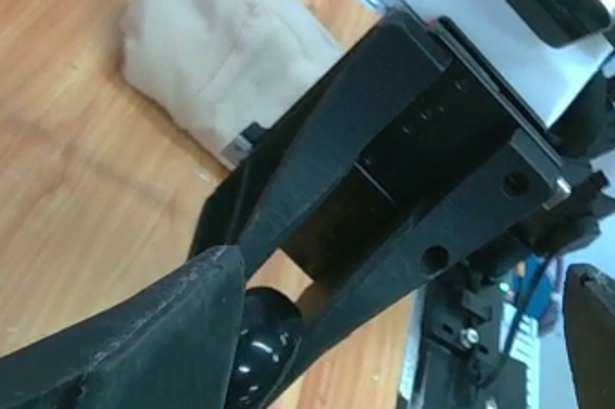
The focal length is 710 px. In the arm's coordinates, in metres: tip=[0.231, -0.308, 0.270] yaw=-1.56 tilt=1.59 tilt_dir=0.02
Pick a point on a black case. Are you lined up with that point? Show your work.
Black case: pixel (255, 355)
Going straight down, the gripper lands at: (284, 355)
Error right in the picture: about -0.008 m
Error up in the picture: about -0.002 m
Picture right, in the arm's axes = (cos(yaw), sin(yaw)) = (cos(-1.56), sin(-1.56)) = (0.011, -1.000)
Picture up, in the arm's axes = (-sin(yaw), cos(yaw)) = (1.000, 0.011)
Move = error right * picture right + error up * picture up = -0.008 * (0.011, -1.000) + (-0.002) * (1.000, 0.011) = (-0.002, 0.008) m
Goal = tip + move = (0.231, -0.308) + (-0.002, 0.008) = (0.229, -0.300) m
Distance to move = sqrt((-0.002)^2 + 0.008^2) = 0.008 m
Lined up (within 0.02 m)? 0.008 < 0.02, so yes
